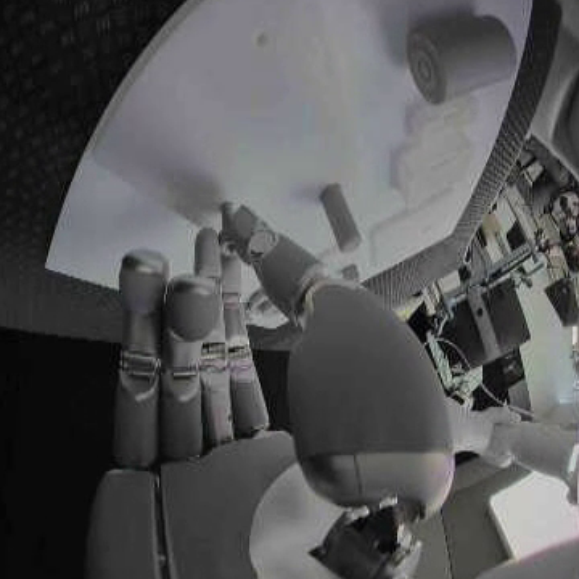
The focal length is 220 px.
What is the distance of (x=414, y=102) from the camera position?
0.360 feet

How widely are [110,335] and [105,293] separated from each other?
0.340 feet

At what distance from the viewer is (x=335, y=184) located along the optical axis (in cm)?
14.2

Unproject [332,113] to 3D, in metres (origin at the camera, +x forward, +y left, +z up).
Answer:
(0.102, -0.024, 0.077)

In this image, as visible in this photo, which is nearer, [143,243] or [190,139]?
[190,139]

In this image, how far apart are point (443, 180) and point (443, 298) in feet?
3.678

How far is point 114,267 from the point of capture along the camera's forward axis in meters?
0.141

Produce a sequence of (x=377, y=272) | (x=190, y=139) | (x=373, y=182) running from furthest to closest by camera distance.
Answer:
(x=377, y=272)
(x=373, y=182)
(x=190, y=139)

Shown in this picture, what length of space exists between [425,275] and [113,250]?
2.133 feet

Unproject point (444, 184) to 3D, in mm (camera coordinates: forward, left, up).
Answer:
(194, -172, 95)

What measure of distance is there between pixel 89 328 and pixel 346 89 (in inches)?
13.23

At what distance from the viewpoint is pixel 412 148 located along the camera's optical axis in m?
0.144

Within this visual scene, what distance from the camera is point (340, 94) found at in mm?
95

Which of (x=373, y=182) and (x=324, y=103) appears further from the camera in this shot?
(x=373, y=182)

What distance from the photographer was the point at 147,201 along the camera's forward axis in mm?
111

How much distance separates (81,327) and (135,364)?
0.241 meters

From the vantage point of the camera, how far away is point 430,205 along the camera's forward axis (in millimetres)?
217

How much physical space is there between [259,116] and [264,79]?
0.050 ft

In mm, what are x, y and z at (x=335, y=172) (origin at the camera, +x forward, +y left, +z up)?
(137, -32, 63)

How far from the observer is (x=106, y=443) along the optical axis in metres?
0.186

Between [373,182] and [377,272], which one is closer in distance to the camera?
[373,182]

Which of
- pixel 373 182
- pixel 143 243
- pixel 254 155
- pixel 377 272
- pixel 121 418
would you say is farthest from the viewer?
pixel 377 272

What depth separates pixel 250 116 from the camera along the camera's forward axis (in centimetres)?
8.7
